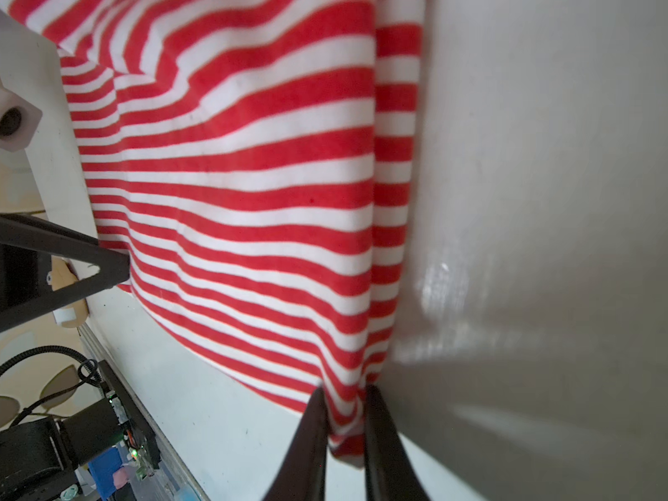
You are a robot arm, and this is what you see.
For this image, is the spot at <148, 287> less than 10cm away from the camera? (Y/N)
N
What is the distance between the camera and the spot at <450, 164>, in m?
0.060m
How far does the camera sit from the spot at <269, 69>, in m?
0.065m
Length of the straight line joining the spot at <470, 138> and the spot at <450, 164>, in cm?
0.6cm
